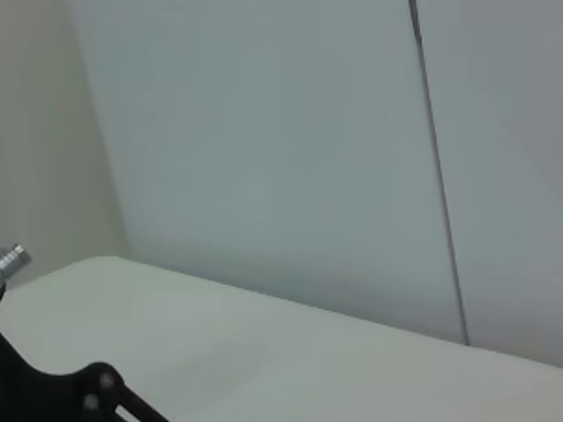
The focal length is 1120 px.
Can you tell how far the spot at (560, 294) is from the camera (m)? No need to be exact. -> 0.64 m
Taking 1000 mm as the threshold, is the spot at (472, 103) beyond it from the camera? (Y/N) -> N
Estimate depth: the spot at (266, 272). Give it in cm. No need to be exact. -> 84 cm
